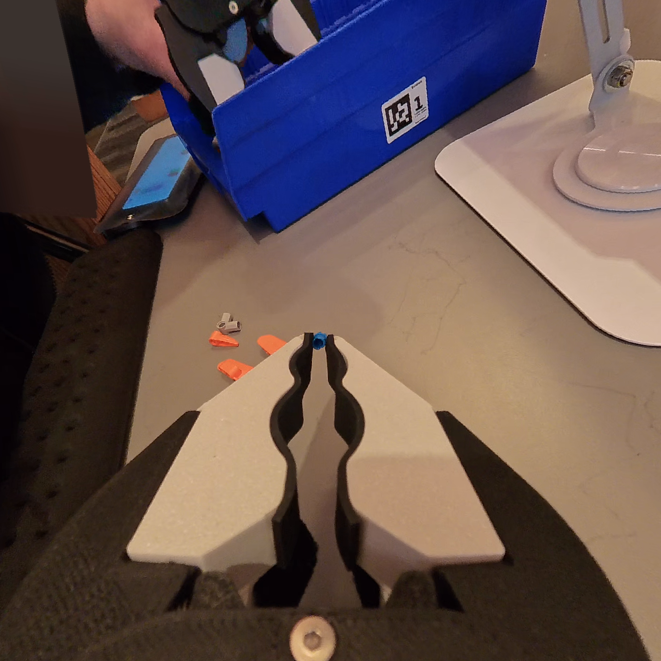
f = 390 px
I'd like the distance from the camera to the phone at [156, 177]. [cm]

Roughly 44.9 centimetres from the viewpoint.

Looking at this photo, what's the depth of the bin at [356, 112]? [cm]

30.4 centimetres, roughly.

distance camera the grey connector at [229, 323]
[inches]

10.8 inches, roughly.

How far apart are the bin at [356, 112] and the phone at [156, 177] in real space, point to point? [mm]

~257 millimetres

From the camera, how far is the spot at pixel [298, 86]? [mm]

It's about 270 millimetres away.

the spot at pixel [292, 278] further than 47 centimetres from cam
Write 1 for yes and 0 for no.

0

